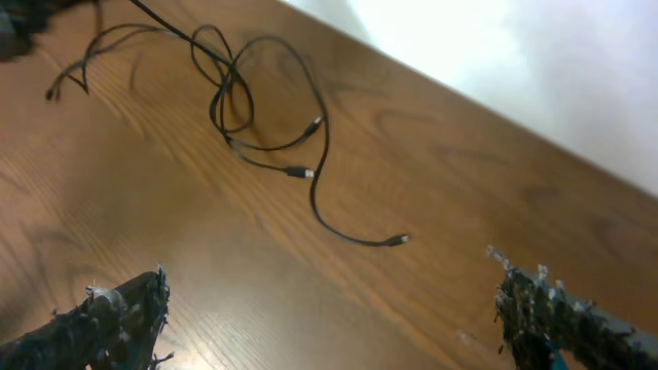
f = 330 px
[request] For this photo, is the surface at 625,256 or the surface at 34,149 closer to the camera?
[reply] surface at 625,256
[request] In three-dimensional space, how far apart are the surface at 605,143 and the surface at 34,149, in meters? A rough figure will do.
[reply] 0.87
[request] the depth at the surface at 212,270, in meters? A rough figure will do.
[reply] 0.47
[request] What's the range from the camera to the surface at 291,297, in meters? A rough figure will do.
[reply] 0.45
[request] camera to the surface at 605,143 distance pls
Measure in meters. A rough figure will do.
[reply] 0.43
